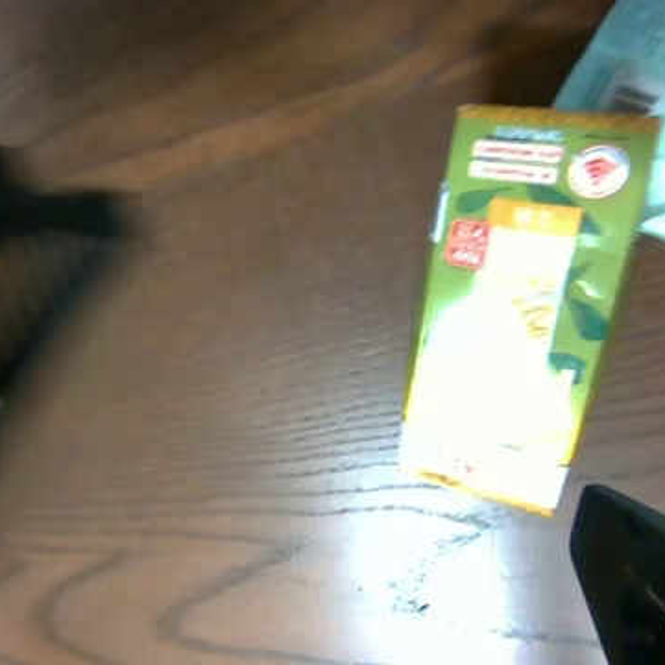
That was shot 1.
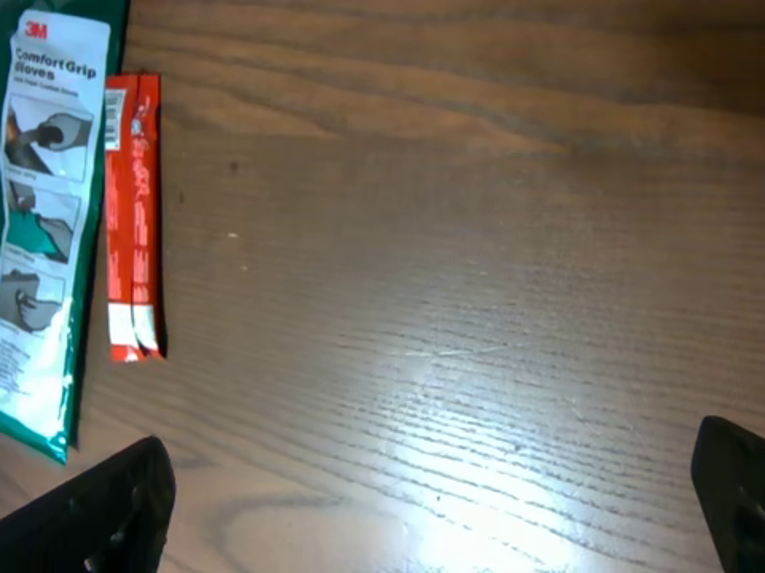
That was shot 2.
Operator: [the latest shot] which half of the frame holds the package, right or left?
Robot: left
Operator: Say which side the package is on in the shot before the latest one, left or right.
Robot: right
